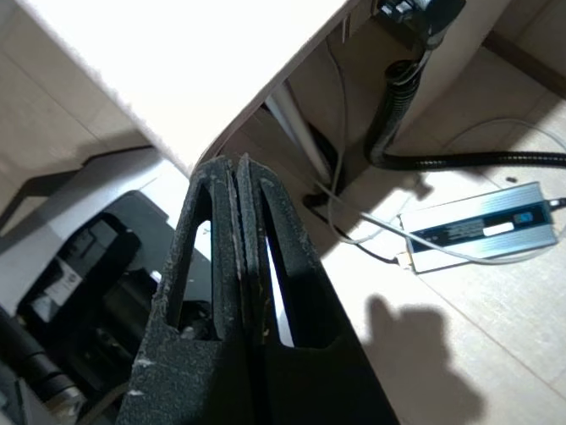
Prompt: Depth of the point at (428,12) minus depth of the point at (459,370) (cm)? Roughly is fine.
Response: My estimate is -68 cm.

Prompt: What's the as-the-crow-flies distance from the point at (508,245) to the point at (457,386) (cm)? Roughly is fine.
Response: Roughly 26 cm in a straight line.

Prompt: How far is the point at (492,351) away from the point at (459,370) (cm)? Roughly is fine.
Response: About 6 cm apart.

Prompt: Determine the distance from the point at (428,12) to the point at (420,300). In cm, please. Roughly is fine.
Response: approx 77 cm

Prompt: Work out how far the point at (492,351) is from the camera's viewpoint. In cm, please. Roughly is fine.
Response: Looks like 99 cm.

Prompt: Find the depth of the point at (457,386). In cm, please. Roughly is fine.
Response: The camera is 99 cm from the point at (457,386).

